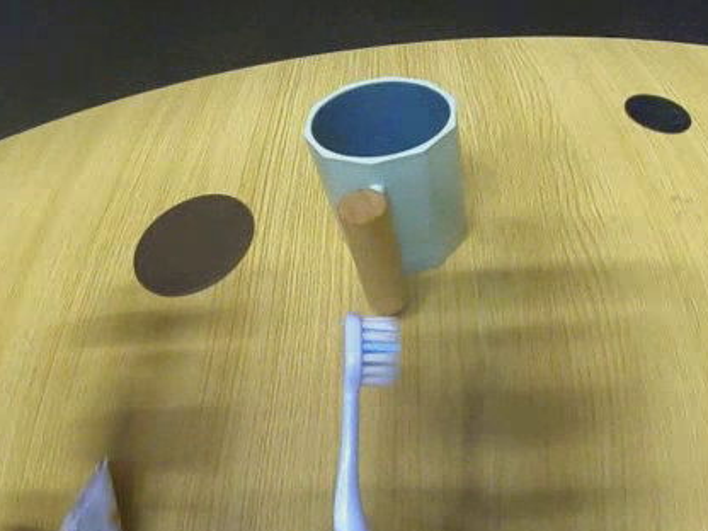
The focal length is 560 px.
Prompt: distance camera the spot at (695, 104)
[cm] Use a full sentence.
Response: From where the picture was taken, the spot at (695, 104) is about 37 cm away.

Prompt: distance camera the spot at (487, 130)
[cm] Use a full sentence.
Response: From where the picture was taken, the spot at (487, 130) is about 38 cm away.

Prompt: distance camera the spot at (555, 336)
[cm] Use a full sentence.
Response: From where the picture was taken, the spot at (555, 336) is about 27 cm away.

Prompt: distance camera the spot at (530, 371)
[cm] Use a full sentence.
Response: From where the picture was taken, the spot at (530, 371) is about 26 cm away.

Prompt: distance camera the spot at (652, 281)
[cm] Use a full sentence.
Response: From where the picture was taken, the spot at (652, 281) is about 28 cm away.

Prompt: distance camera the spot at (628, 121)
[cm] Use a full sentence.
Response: From where the picture was taken, the spot at (628, 121) is about 37 cm away.

